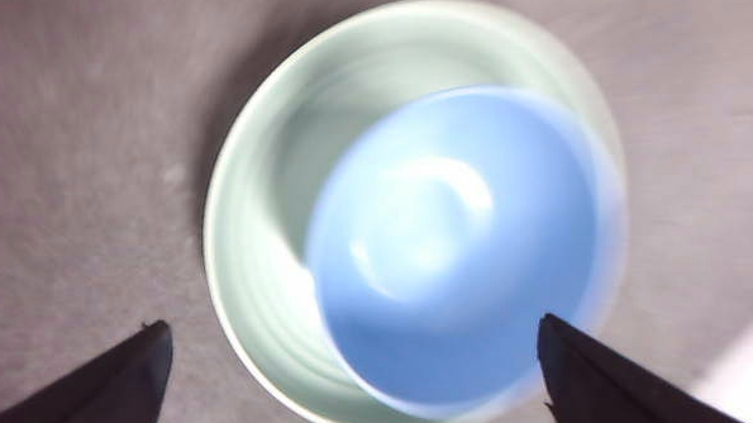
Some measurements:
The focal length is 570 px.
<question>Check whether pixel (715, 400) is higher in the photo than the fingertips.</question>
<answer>no</answer>
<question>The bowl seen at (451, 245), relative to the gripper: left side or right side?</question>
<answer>right</answer>
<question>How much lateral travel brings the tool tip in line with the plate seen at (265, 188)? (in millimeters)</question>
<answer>left: 43 millimeters</answer>
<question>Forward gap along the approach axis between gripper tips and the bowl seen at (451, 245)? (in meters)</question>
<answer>0.161 meters</answer>
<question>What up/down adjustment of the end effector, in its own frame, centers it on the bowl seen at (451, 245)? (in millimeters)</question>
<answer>down: 55 millimeters</answer>
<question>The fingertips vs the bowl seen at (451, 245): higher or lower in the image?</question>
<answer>lower</answer>
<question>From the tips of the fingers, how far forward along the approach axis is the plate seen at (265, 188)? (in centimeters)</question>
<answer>13.8 centimeters</answer>
